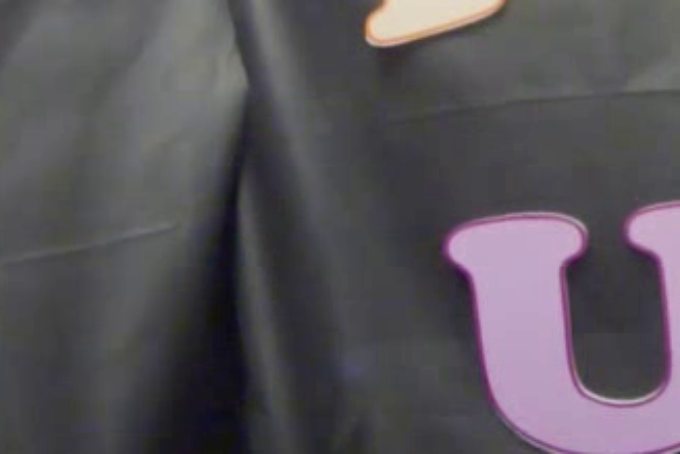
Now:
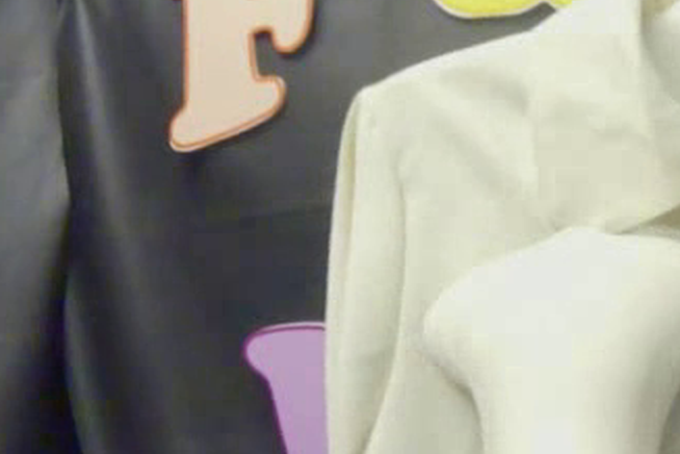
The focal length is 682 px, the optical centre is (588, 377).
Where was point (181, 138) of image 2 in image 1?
[381, 33]
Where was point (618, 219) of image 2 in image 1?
out of view
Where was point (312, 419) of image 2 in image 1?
[523, 318]
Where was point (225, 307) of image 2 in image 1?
[421, 202]
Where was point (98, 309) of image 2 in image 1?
[272, 203]
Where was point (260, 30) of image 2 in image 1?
out of view
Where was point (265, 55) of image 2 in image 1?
out of view
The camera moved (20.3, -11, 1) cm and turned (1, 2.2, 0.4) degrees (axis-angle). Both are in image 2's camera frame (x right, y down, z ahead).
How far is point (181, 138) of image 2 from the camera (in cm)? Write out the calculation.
Same point in image 1: (381, 33)
Lens distortion: too large to triangulate
Estimated depth ≈ 62.7 cm
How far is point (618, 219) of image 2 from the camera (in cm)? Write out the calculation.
Same point in image 1: out of view, so can't triangulate
Estimated depth ≈ 24.3 cm
